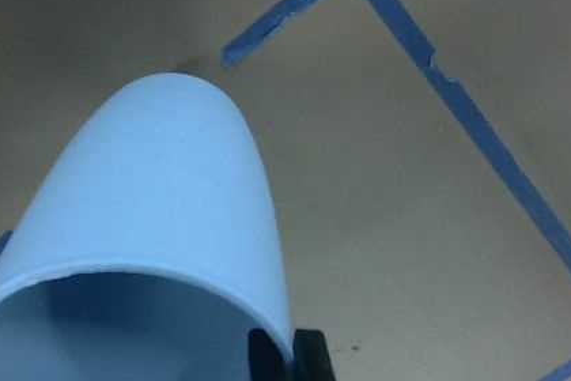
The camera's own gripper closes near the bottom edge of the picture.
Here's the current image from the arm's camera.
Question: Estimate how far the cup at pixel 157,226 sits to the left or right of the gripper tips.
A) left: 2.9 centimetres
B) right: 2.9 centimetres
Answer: A) left: 2.9 centimetres

